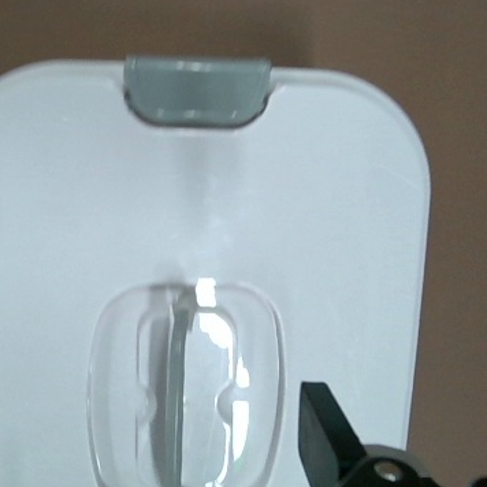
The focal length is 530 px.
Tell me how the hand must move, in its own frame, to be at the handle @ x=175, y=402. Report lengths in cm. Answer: right 1.0 cm; down 3.9 cm; forward 8.9 cm
